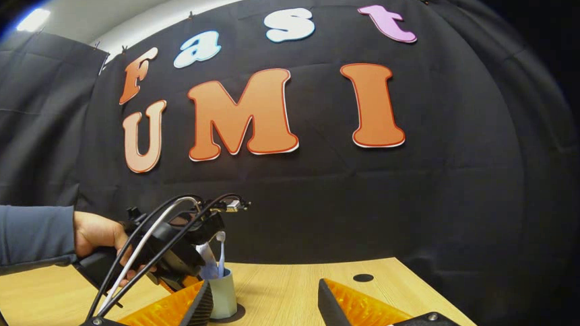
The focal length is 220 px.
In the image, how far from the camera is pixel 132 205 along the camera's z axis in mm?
730

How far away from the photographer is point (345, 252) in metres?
0.577

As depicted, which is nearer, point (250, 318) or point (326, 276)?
point (250, 318)

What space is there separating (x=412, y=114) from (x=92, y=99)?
57.87 inches

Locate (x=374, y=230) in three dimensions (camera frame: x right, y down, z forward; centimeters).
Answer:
(25.1, 21.1, 56.0)

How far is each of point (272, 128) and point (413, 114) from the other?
0.420 m

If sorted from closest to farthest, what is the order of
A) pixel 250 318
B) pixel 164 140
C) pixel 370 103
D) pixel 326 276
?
pixel 250 318 < pixel 326 276 < pixel 370 103 < pixel 164 140

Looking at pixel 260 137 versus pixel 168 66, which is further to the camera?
pixel 168 66

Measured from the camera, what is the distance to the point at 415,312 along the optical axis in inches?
9.82

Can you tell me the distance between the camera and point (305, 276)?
50.6 centimetres

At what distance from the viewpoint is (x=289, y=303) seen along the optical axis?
0.361 m

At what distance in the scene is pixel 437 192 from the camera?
0.515m

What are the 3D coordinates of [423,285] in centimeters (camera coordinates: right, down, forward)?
(32.1, 29.5, 34.4)

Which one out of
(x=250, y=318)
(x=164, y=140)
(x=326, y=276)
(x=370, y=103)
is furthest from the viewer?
(x=164, y=140)

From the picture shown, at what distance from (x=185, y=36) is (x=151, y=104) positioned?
16.51 inches

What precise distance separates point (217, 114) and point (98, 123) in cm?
75.4

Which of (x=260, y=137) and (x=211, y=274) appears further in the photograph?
(x=260, y=137)

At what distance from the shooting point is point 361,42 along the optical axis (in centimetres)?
59.3

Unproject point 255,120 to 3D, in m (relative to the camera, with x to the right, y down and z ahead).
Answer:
(-0.099, -0.144, 0.628)

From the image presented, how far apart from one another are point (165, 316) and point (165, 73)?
98.6cm

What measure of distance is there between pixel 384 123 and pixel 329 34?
403mm

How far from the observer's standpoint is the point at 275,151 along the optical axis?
0.614 m

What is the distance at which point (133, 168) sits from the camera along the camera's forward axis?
0.740 meters
